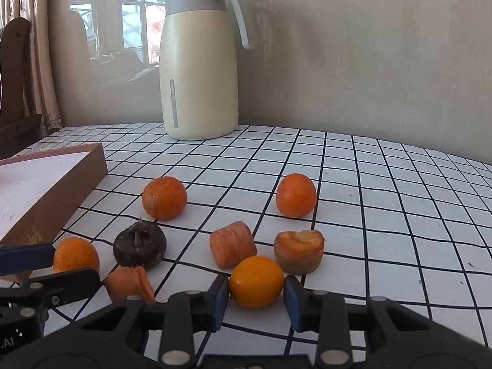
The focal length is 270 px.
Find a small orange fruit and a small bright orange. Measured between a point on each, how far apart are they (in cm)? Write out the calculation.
Small orange fruit: pixel (165, 194), depth ≈ 22.8 cm
Small bright orange: pixel (255, 284), depth ≈ 13.5 cm
Gap in the image plane ≈ 9.6 cm
Depth gap = 22.8 − 13.5 = 9.3 cm
Distance = √(gap in the image plane² + depth gap²) = √(9.6² + 9.3²) = 13.4 cm
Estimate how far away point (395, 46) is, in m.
0.361
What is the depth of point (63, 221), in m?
0.236
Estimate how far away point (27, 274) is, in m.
0.171
